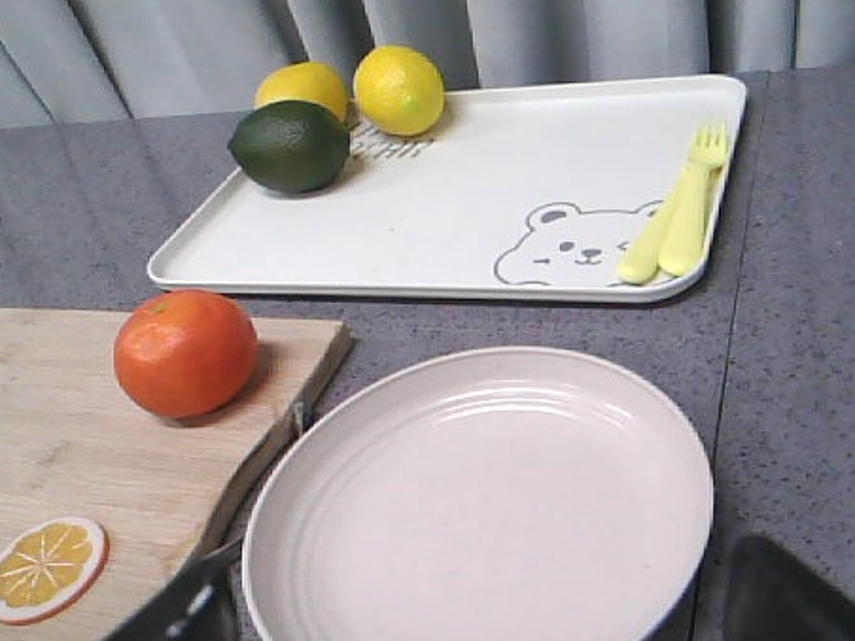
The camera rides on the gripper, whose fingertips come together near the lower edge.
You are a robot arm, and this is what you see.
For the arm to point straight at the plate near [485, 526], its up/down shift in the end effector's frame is 14 cm down.
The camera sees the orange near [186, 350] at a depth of 46 cm.
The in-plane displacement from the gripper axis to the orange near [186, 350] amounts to 15 cm to the left and 8 cm down.
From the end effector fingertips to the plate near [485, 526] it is 29 cm.
